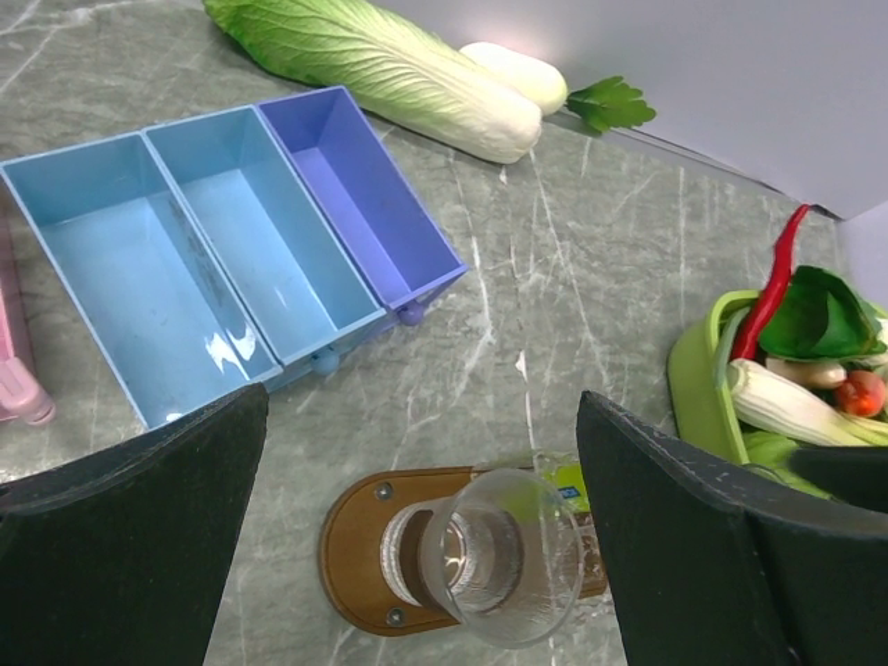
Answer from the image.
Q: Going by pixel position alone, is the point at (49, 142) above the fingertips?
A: Yes.
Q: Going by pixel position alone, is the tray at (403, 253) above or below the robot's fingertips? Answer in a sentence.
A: The tray at (403, 253) appears above the robot's fingertips in the frame.
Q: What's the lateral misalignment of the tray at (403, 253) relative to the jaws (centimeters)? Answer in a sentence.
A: The lateral offset of the tray at (403, 253) from the gripper fingertips is 2.9 cm to the left.
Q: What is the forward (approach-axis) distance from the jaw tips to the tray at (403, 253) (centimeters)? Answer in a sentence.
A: The tray at (403, 253) lies ahead of the gripper tips, along the gripper axis, by 24.6 cm.
